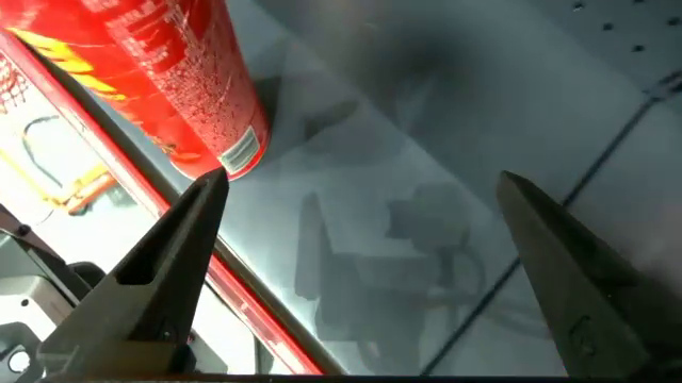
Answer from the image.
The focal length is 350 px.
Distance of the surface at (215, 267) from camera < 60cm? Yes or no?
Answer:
yes
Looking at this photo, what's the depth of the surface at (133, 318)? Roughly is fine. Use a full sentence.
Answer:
The z-distance from the camera to the surface at (133, 318) is 7cm.
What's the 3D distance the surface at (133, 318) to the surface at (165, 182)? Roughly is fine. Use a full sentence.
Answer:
The 3D distance between the surface at (133, 318) and the surface at (165, 182) comes to 19cm.
